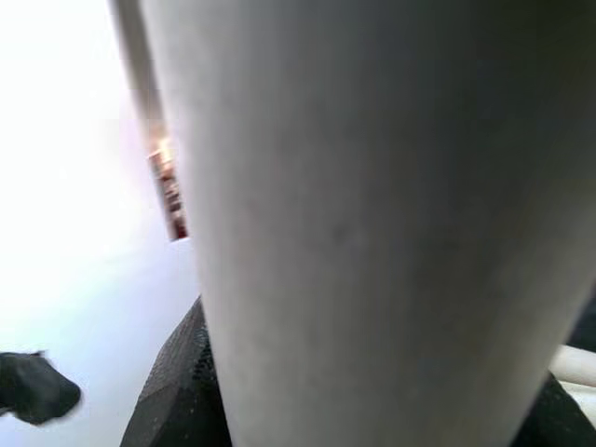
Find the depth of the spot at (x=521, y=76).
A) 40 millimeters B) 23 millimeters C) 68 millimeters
A)
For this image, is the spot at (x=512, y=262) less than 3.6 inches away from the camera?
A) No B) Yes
B)
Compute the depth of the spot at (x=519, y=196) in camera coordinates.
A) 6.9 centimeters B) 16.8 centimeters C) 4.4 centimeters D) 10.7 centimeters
C)
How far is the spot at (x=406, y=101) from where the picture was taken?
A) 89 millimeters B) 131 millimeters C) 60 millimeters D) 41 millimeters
D)
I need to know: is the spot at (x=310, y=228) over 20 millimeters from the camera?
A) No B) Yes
B)
